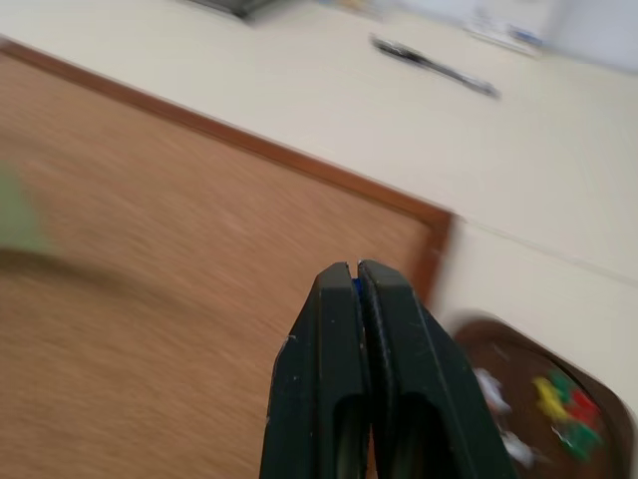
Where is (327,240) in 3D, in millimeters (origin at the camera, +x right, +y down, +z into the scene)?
(8, 1, 222)

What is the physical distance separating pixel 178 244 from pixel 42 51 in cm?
28.9

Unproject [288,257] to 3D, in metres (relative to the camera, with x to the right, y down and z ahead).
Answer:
(-0.013, 0.010, 0.210)

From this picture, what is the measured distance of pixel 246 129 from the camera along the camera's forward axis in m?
0.306

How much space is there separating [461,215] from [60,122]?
0.925ft

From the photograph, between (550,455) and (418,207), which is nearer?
(550,455)

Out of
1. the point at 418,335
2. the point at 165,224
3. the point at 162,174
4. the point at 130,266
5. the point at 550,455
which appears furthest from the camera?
the point at 162,174

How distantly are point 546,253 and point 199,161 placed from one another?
0.233 meters

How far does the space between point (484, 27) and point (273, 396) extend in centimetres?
59.7

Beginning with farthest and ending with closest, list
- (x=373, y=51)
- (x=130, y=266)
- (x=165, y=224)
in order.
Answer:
1. (x=373, y=51)
2. (x=165, y=224)
3. (x=130, y=266)

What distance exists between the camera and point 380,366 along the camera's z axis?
6.6 centimetres

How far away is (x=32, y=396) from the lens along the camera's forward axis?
148 mm

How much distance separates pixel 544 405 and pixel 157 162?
25.0 centimetres

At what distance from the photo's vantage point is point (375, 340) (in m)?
0.070

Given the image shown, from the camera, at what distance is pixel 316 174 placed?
0.260 meters

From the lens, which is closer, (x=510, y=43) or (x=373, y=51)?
(x=373, y=51)

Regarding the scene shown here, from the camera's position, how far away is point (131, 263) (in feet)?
0.638

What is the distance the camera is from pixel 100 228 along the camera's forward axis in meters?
0.207

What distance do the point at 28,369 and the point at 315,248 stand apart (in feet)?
0.455

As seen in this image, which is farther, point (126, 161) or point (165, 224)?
point (126, 161)

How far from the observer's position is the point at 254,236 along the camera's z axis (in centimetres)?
21.8

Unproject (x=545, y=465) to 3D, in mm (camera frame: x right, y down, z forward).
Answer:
(93, 91, 155)

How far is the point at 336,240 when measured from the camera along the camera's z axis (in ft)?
0.731
